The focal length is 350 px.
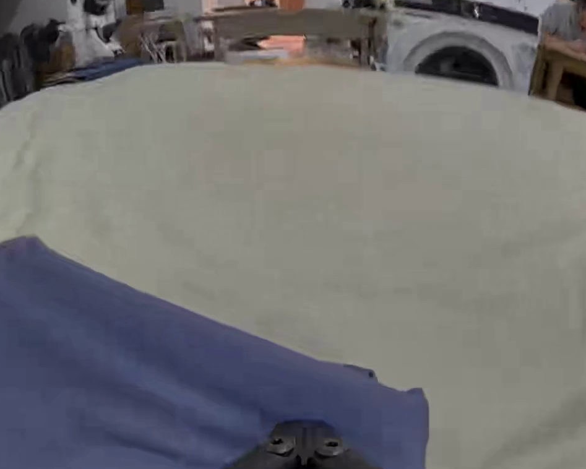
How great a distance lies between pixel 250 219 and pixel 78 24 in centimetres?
399.8

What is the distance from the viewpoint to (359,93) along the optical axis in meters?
0.58

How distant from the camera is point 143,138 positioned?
1.279 ft

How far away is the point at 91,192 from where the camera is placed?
0.919ft

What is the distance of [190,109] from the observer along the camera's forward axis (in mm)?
487

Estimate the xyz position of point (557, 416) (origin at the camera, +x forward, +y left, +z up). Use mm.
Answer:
(113, -119, -79)

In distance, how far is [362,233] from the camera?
0.22 m

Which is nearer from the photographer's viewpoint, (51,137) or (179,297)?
(179,297)

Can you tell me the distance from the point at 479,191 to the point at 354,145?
0.442 ft

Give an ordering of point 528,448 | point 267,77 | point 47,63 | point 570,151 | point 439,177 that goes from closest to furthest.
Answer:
1. point 528,448
2. point 439,177
3. point 570,151
4. point 267,77
5. point 47,63

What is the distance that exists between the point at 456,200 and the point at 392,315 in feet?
0.48

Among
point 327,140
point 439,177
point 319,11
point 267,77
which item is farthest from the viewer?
point 319,11

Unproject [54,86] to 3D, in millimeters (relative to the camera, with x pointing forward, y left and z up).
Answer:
(895, 752, 486)

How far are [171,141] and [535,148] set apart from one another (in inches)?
18.36

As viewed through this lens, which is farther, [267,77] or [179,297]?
[267,77]

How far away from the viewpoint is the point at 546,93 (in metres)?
1.15

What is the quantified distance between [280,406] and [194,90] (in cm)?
59.8

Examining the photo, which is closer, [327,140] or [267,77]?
[327,140]

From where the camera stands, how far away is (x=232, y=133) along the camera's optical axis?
382 millimetres

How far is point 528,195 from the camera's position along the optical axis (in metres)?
0.28

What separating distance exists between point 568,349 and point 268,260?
178 millimetres

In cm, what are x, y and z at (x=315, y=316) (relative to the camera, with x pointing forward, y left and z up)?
(16.7, -1.1, -4.0)

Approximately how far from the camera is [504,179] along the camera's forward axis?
0.30 m
